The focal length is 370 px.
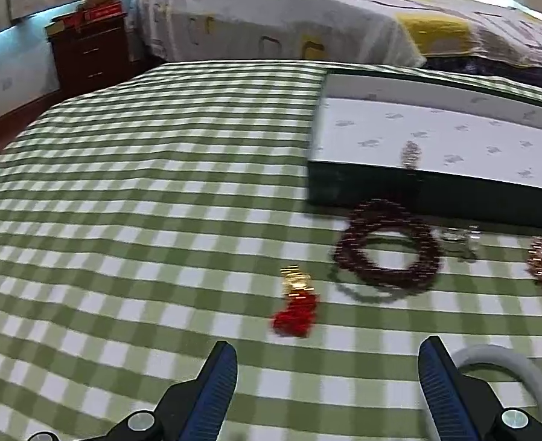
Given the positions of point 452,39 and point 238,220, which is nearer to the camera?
point 238,220

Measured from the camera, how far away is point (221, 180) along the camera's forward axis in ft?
0.935

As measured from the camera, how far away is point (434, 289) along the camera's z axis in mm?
191

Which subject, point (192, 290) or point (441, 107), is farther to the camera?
point (441, 107)

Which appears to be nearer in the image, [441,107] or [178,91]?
[441,107]

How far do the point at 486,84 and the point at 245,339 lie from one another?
1.901 feet

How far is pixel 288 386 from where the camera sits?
0.156m

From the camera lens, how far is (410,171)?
217 mm

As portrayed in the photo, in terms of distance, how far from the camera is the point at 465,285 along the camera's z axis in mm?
192

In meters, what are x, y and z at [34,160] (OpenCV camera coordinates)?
(-0.268, -0.071, 0.350)

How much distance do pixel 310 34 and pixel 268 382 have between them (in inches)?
30.71

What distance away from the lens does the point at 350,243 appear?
0.211 m

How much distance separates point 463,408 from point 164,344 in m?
0.147

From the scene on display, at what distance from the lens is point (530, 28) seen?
1.000 m

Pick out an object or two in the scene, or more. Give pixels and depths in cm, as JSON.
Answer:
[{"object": "bed", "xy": [353, 13], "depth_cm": 63.7}, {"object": "nightstand", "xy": [91, 43], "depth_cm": 172.0}, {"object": "green checked cloth", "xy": [82, 225], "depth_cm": 25.6}]

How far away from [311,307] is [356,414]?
5.9 cm

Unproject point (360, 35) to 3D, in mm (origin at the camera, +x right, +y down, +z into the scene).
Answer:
(160, -362, 642)

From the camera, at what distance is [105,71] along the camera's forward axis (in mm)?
1862
